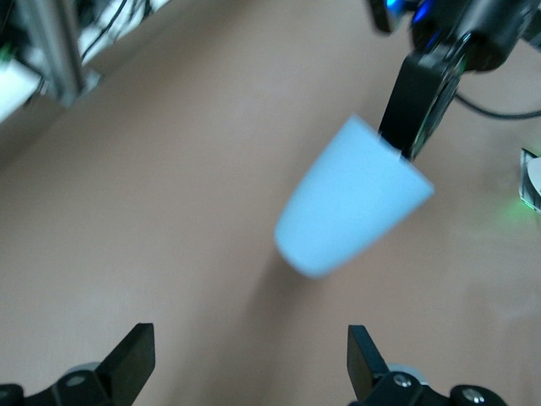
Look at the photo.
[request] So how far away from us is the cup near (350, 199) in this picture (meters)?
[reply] about 0.266 m
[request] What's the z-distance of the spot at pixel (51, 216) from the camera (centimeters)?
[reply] about 43.0 cm
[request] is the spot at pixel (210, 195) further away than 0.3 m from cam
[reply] yes
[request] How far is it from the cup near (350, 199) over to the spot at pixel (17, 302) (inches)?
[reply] about 15.8 in
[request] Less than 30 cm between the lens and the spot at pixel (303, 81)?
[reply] no
